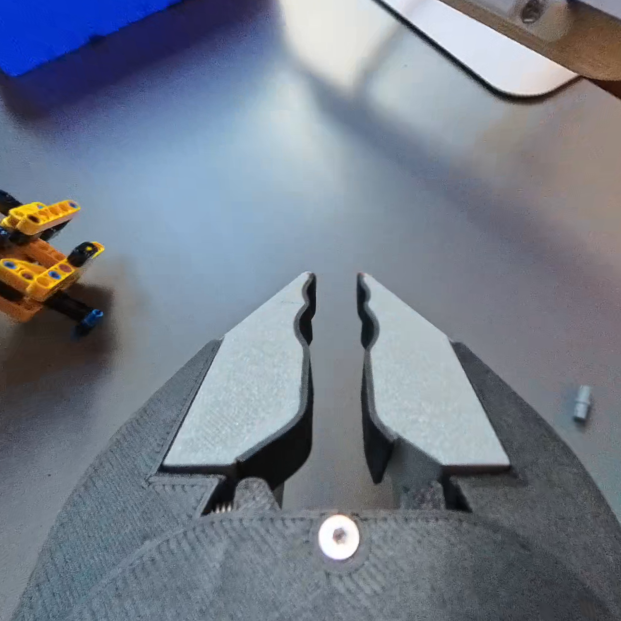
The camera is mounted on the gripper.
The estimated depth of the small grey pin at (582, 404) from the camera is 0.15 m.
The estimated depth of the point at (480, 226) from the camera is 0.20 m.
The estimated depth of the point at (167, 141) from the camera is 0.26 m.
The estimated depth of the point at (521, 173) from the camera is 0.20 m.
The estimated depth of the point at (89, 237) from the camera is 0.24 m.
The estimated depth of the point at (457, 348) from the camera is 0.09 m.
